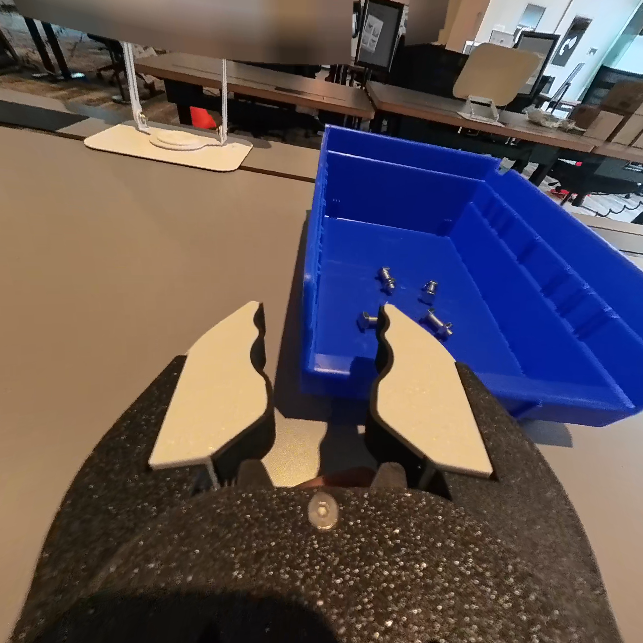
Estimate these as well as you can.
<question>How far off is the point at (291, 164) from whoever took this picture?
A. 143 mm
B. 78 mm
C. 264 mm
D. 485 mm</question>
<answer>D</answer>
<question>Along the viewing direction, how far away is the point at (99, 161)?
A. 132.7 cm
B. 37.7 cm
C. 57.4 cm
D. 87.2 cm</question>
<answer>B</answer>
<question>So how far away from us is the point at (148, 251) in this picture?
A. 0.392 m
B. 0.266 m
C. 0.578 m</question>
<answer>B</answer>
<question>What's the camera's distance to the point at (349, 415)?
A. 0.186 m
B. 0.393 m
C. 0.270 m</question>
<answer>A</answer>
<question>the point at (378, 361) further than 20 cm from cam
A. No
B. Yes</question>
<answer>A</answer>
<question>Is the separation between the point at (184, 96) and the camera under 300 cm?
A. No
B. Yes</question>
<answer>B</answer>
